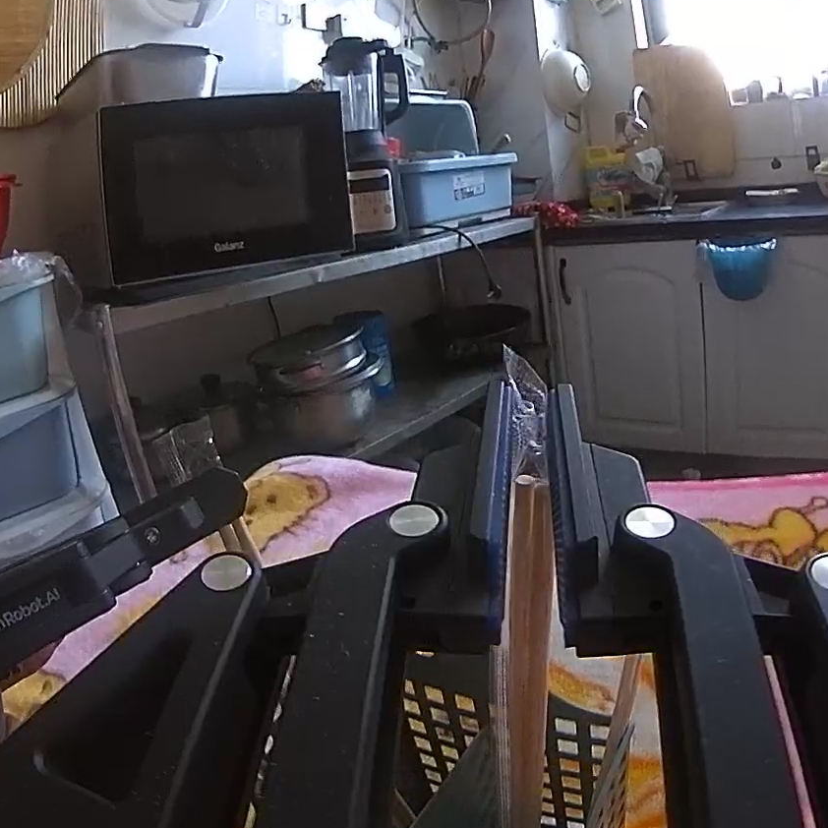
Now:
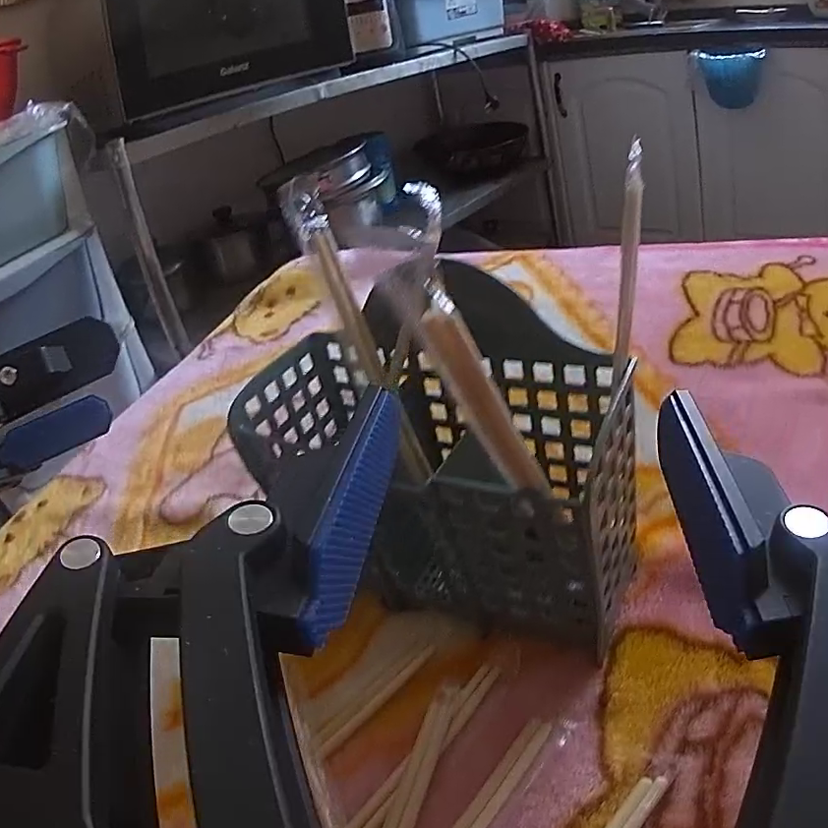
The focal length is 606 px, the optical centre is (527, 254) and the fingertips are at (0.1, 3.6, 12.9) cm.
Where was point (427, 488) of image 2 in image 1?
out of view
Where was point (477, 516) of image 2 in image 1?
out of view
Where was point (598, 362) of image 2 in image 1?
[592, 720]
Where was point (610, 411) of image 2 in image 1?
[603, 779]
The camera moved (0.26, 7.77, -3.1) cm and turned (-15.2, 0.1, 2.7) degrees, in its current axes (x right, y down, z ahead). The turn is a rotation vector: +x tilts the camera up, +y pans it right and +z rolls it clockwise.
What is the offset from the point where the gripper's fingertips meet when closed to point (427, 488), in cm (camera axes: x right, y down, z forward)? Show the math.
In image 1: out of view, so can't triangulate
Depth ≈ 21.0 cm
Right of the camera ≈ -3.7 cm
Down from the camera ≈ 8.6 cm
Offset = (right, down, depth) - fingertips = (-3.7, 8.6, 21.0) - (0.1, 3.6, 12.9) = (-3.8, 5.0, 8.1) cm
If I closed now, would that point be between the fingertips? no
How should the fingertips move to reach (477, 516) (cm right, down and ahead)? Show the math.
In image 1: out of view, so can't triangulate
Depth ≈ 21.1 cm
Right of the camera ≈ -1.9 cm
Down from the camera ≈ 9.8 cm
Offset = (right, down, depth) - fingertips = (-1.9, 9.8, 21.1) - (0.1, 3.6, 12.9) = (-2.0, 6.2, 8.2) cm
If I closed now, would that point be between the fingertips? no
